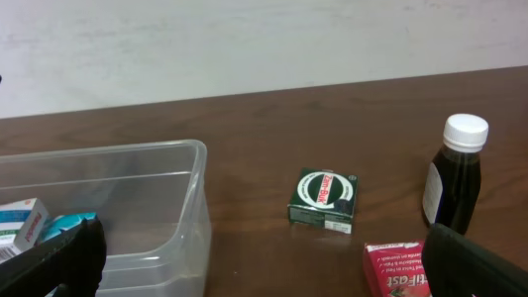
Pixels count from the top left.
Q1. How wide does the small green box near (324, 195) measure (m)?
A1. I'd estimate 0.060 m.

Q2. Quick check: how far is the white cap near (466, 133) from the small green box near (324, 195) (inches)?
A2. Around 5.4 in.

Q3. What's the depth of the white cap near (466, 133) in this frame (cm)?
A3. The depth is 24.7 cm.

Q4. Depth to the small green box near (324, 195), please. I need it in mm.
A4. Maybe 321 mm.

